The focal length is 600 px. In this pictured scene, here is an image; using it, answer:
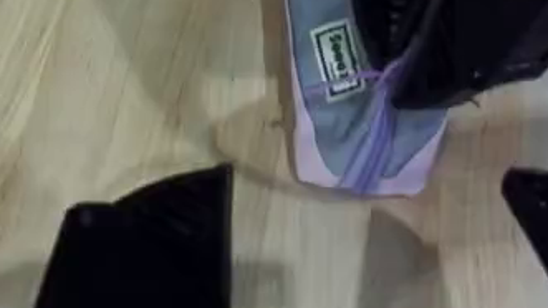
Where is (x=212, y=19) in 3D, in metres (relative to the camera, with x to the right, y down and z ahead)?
(-0.036, -0.079, 0.349)

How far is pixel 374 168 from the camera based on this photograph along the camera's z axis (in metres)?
0.29

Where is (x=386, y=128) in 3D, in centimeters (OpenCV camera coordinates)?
(5.0, -1.2, 27.4)

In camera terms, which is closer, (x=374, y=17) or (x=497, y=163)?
(x=374, y=17)

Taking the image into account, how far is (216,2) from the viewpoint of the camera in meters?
0.35

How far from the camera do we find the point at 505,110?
14.26 inches

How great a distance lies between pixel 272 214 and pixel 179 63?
100 millimetres

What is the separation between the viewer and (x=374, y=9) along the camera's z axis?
25.2cm

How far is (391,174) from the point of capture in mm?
301

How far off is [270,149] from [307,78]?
51 millimetres

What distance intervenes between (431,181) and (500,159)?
0.04 meters

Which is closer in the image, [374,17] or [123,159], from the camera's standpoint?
[374,17]

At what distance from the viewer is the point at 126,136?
0.32m

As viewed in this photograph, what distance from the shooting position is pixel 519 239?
0.34 m

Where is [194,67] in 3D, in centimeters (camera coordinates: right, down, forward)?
(-4.5, -4.9, 33.9)

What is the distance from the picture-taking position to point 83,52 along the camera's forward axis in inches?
13.04

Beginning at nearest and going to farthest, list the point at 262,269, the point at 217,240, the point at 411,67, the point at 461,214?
1. the point at 217,240
2. the point at 411,67
3. the point at 262,269
4. the point at 461,214

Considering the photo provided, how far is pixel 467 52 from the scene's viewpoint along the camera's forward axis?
21.0cm

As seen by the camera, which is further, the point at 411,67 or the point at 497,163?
the point at 497,163

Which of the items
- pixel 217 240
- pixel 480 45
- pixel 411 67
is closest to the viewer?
pixel 217 240

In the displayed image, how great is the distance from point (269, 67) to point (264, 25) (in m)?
0.03

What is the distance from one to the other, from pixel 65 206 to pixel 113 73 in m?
0.08

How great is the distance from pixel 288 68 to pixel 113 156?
111mm
